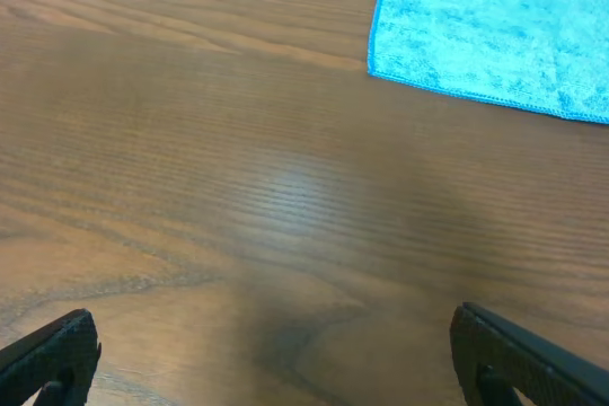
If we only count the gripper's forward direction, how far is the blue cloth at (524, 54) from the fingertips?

252 mm

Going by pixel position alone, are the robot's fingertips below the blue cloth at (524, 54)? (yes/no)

yes

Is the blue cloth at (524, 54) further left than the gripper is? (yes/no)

no

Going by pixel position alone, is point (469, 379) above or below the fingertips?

below

